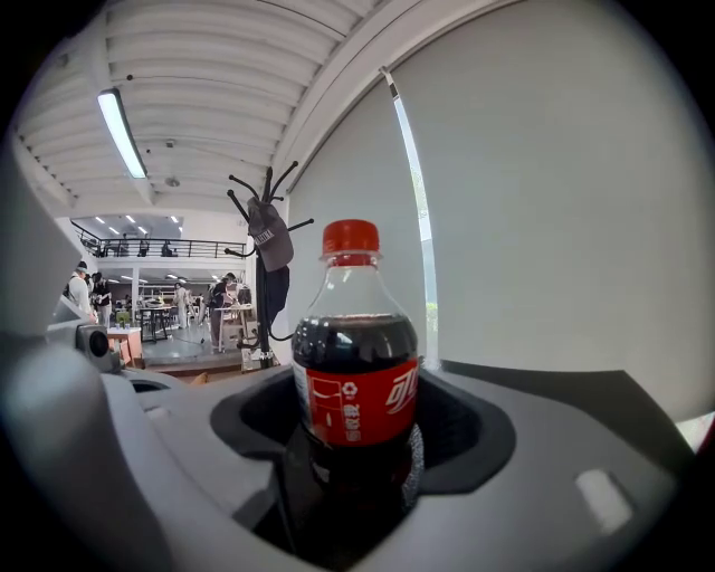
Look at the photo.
Guess how far the cola bottle located at (354,369) is from the lens. Answer in a sentence.
Looking through the camera, the cola bottle located at (354,369) is about 5.7 centimetres away.

Guess how far point (223,329) is from the lens. Answer in a sentence.
Looking through the camera, point (223,329) is about 246.0 centimetres away.

Guess how far point (288,155) is from the lens. Answer in a sentence.
Looking through the camera, point (288,155) is about 151.6 centimetres away.

Guess how far point (368,316) is from the lens. Answer in a sentence.
Looking through the camera, point (368,316) is about 6.7 centimetres away.

Guess how far point (444,324) is from the lens. Answer in a sentence.
Looking through the camera, point (444,324) is about 52.7 centimetres away.

Guess how far point (311,184) is from the lens. Answer in a sentence.
Looking through the camera, point (311,184) is about 141.3 centimetres away.

What depth would a depth sensor at the camera report for point (445,284)? Answer in a sentence.
Point (445,284) is at a depth of 52.7 centimetres.

